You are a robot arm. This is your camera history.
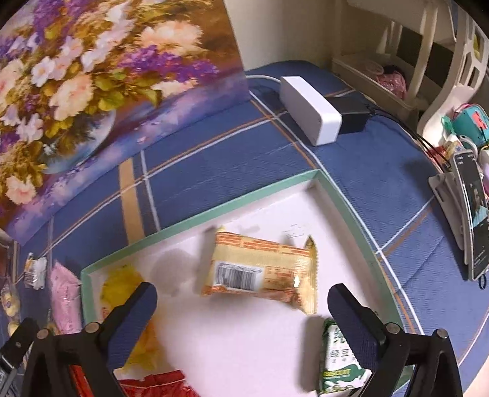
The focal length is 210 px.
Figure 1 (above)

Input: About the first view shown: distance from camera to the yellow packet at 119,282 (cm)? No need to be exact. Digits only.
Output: 16
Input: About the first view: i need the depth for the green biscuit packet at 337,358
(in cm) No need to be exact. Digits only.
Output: 11
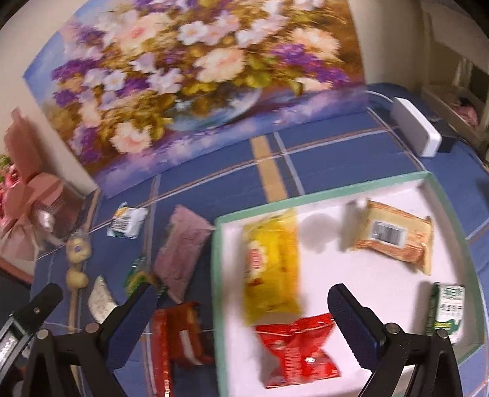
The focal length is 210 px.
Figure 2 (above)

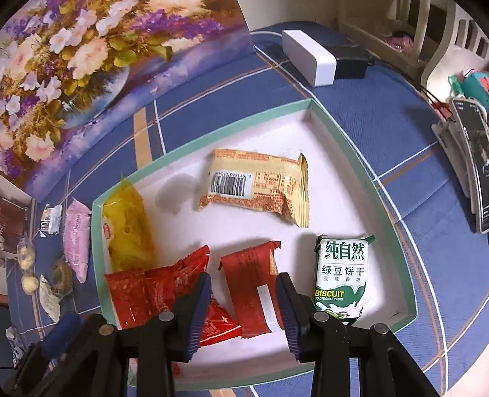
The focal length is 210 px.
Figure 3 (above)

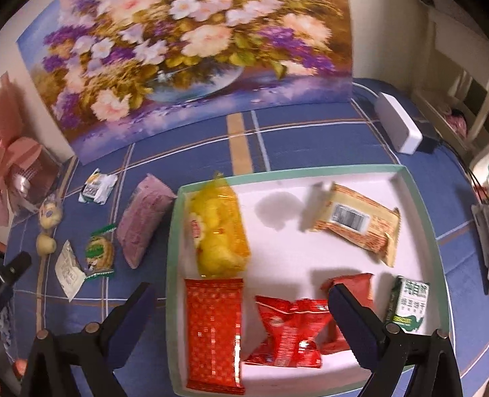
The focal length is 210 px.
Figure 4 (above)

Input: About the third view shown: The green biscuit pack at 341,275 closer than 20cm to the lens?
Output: yes
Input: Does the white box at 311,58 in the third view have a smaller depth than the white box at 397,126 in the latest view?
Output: yes
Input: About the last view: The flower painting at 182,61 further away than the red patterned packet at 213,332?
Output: yes
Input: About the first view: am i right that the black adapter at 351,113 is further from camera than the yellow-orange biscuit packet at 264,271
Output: yes
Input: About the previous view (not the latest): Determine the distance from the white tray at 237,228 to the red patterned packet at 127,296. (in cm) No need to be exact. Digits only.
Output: 13
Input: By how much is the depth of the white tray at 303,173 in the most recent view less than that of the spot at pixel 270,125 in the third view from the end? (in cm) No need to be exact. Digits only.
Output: 12
